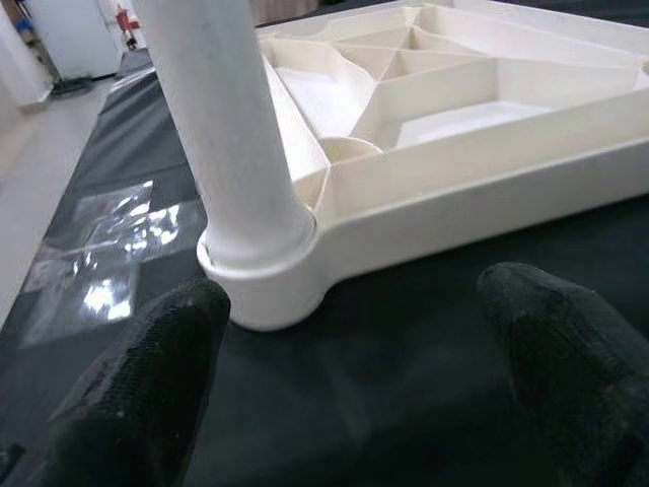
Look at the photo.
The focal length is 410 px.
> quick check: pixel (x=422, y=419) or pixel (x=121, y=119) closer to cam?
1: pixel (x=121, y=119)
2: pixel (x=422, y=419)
2
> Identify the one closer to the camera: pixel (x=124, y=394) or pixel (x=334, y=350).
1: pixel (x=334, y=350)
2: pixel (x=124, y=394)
2
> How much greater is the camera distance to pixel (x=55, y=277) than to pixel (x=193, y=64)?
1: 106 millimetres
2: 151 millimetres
1
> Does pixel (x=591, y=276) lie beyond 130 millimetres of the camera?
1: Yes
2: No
1
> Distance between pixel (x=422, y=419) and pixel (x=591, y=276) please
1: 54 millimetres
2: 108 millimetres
2
